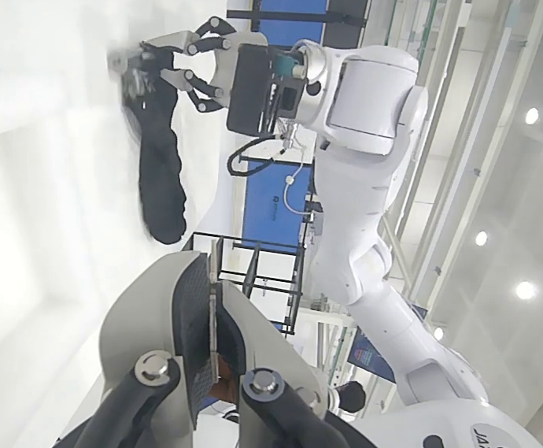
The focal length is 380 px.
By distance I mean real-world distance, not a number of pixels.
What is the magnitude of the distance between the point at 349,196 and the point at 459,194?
511.6 cm

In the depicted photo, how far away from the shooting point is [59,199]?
0.663ft

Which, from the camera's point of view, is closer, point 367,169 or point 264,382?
point 264,382

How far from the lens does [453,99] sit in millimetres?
5254

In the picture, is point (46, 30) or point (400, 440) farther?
point (400, 440)

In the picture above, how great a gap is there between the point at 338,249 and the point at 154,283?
42.3cm

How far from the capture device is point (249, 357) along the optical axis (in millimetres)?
99

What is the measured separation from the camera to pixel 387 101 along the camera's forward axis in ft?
1.332

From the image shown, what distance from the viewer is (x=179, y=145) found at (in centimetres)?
54.4

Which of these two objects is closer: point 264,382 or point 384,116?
point 264,382

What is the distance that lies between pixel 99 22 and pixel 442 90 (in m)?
5.615

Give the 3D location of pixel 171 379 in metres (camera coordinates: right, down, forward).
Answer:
(-0.023, 0.037, 0.083)

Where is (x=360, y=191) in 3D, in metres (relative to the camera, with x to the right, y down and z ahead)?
(0.102, -0.036, 0.465)

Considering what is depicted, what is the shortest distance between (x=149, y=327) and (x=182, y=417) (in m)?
0.027

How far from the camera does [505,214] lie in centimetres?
496.2

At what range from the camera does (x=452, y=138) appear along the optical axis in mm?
5372

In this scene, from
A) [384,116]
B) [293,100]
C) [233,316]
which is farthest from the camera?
[384,116]

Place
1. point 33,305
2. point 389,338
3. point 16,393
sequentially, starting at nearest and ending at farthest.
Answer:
point 16,393 → point 33,305 → point 389,338

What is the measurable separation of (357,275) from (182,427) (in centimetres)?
47.0

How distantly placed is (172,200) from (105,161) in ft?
0.431

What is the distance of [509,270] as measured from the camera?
15.971 ft

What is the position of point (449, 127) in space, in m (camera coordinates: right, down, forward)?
(2.248, -1.204, 5.349)

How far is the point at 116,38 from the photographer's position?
0.334m
